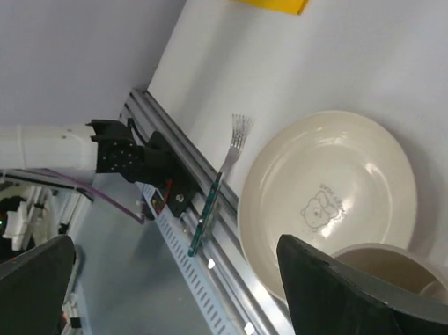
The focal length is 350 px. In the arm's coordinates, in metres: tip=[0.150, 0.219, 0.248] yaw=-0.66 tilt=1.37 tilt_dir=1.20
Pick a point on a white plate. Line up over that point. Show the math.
White plate: at (329, 183)
Spot straight below the gripper: (407, 274)
Offset right in the image ≈ -0.056 m
Offset up in the image ≈ 0.098 m
Image right, in the arm's axes = (cos(yaw), sin(yaw)) = (cos(-0.66), sin(-0.66)) = (0.790, -0.613)
Image up, in the arm's axes = (-sin(yaw), cos(yaw)) = (0.613, 0.790)
Move = offset right × image right + offset up × image up = -0.056 × (0.790, -0.613) + 0.098 × (0.613, 0.790) = (0.016, 0.112) m
Goal = tip + move = (0.150, 0.219) + (0.016, 0.112) = (0.166, 0.331) m
Length of the move = √(0.016² + 0.112²) = 0.113 m
Lined up to begin with (within 0.02 m)? 0.113 ≥ 0.02, so no
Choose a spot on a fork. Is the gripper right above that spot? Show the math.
Fork: at (241, 122)
Spot straight below the gripper: (407, 274)
Offset right in the image ≈ -0.172 m
Offset up in the image ≈ 0.226 m
Image right, in the arm's axes = (cos(yaw), sin(yaw)) = (cos(-0.66), sin(-0.66)) = (0.790, -0.613)
Image up, in the arm's axes = (-sin(yaw), cos(yaw)) = (0.613, 0.790)
Move = offset right × image right + offset up × image up = -0.172 × (0.790, -0.613) + 0.226 × (0.613, 0.790) = (0.003, 0.284) m
Goal = tip + move = (0.150, 0.219) + (0.003, 0.284) = (0.153, 0.503) m
Length of the move = √(0.003² + 0.284²) = 0.284 m
Lined up (within 0.02 m)? 0.284 ≥ 0.02, so no
